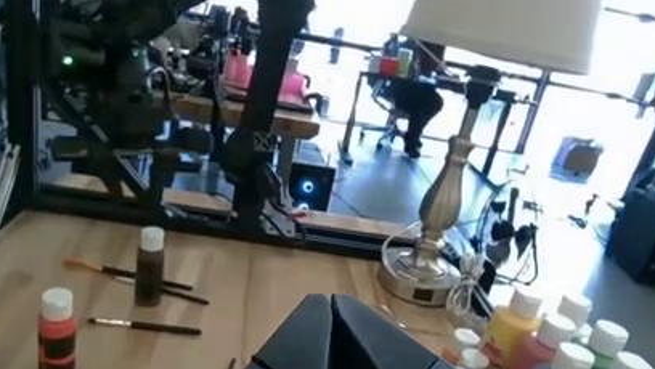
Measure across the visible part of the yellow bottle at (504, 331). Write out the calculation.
Real size ≈ 7.7 cm
Edges: (485, 354), (537, 294)
Apparent size = sqrt((537 - 485)^2 + (354 - 294)^2) = 79 px
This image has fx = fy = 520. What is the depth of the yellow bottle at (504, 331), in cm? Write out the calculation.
Distance = focal length * real size / apparent size = 520 * 7.7 / 79 = 50.7 cm
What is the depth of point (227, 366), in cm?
57.7
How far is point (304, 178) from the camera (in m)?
2.56
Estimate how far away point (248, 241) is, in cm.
87.7
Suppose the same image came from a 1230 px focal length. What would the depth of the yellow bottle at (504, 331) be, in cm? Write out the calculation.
Distance = focal length * real size / apparent size = 1230 * 7.7 / 79 = 119.9 cm
